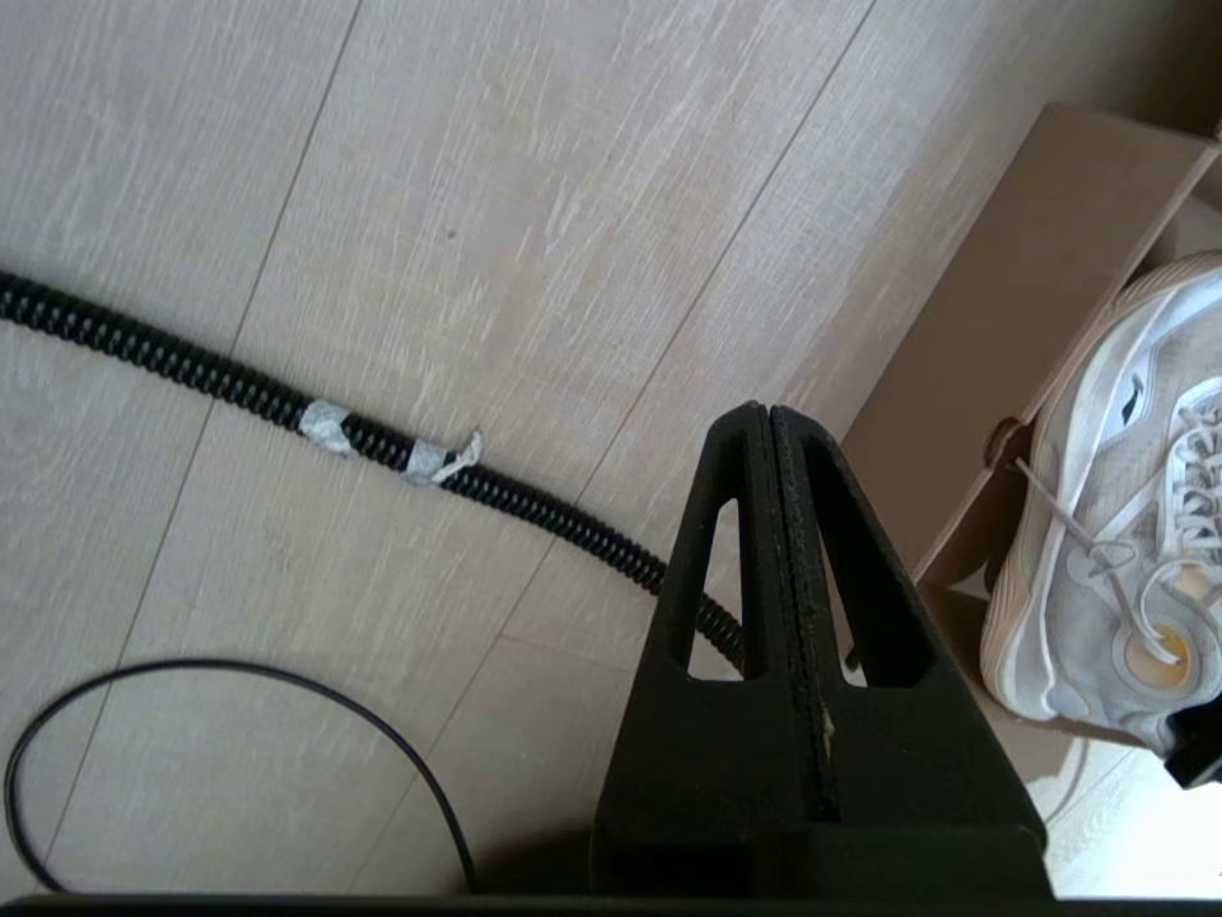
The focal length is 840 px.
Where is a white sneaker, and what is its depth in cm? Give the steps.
Pixel: (1122, 606)
Edges: (1099, 725), (1218, 254)
Apparent size = √((1218 − 1099)² + (725 − 254)²) = 486 px
Physical size ≈ 27.0 cm
Depth = focal length × physical size / apparent size = 840 × 27.0 / 486 = 46.7 cm
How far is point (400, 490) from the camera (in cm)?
48.9
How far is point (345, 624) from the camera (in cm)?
53.1
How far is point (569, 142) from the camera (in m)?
0.407
